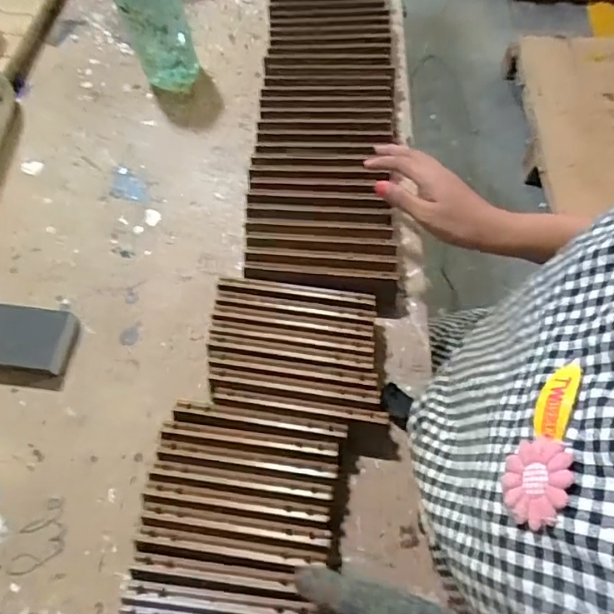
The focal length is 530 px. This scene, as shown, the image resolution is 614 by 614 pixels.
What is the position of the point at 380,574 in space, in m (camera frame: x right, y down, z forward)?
(0.067, 0.243, 0.493)

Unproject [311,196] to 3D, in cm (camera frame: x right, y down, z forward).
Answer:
(0.6, -13.3, 62.6)

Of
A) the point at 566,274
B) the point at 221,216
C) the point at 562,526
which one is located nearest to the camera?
the point at 562,526

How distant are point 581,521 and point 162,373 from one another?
46.7cm

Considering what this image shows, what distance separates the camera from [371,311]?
22.24 inches

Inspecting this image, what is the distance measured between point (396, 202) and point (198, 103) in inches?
15.85

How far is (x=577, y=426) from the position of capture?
0.235 m

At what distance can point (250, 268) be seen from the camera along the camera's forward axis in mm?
598

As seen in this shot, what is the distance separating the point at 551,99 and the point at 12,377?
66.31 inches

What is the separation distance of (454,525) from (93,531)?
1.257 feet

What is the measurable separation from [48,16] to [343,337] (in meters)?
0.761

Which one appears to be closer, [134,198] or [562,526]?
[562,526]

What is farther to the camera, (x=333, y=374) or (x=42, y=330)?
(x=42, y=330)

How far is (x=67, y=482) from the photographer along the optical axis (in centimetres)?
55.1

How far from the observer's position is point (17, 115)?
781 millimetres

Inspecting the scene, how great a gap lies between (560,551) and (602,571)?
0.069 feet

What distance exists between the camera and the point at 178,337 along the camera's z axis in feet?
1.996

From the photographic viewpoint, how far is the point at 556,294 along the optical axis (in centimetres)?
29.6

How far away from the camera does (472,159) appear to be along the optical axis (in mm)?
1795

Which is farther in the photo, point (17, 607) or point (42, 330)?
point (42, 330)

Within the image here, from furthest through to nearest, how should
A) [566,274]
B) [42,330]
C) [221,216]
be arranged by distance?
[221,216] > [42,330] > [566,274]

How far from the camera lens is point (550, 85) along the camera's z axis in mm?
1649

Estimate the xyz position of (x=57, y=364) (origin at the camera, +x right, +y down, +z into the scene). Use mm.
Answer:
(-276, 63, 597)
